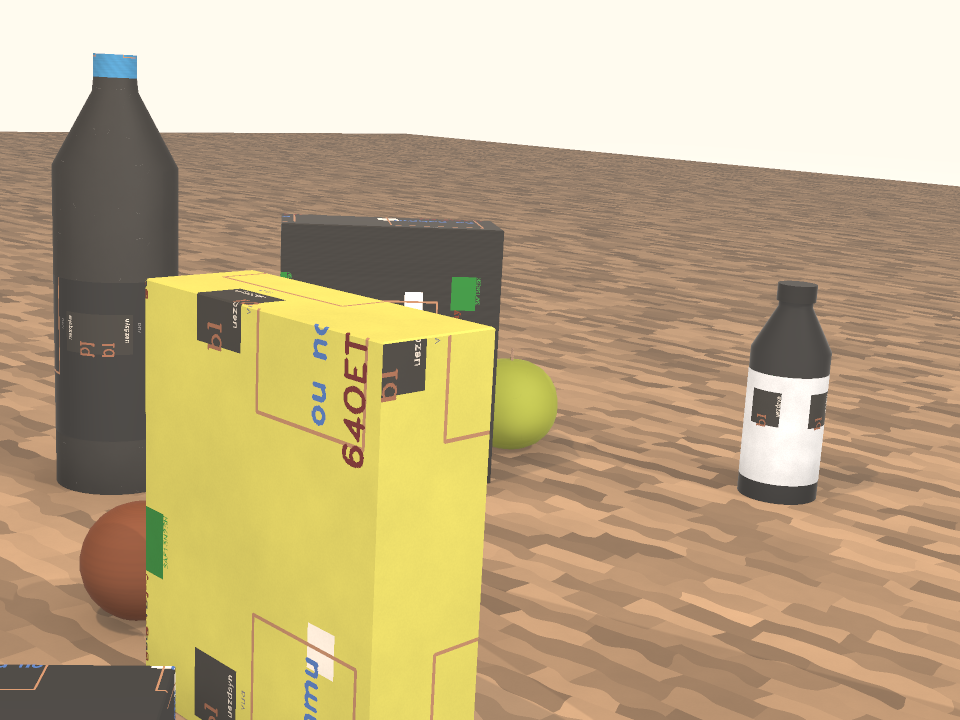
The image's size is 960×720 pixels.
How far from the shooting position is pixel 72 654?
69.4cm

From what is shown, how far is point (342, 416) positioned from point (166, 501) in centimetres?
14.6

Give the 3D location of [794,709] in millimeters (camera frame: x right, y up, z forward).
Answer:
(162, -180, 675)

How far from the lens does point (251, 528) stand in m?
0.572

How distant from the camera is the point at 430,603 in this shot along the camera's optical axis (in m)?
0.540

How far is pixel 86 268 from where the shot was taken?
91.5cm

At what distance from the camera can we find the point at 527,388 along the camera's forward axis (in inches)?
42.71

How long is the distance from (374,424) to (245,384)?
0.085 meters

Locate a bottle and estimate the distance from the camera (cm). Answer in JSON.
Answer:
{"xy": [786, 402], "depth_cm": 99.2}

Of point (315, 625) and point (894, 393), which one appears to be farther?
point (894, 393)

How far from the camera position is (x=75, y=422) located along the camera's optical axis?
0.942m

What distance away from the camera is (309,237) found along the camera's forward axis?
0.961m

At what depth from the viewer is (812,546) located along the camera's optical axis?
3.016 feet

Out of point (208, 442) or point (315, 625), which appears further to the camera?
point (208, 442)

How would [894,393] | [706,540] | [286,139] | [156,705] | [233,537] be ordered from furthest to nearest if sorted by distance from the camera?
[286,139], [894,393], [706,540], [233,537], [156,705]

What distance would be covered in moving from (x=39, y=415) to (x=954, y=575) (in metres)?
0.758

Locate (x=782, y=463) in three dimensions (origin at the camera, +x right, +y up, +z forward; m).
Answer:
(0.231, -0.079, 1.002)

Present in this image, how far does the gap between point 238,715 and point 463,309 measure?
0.451m
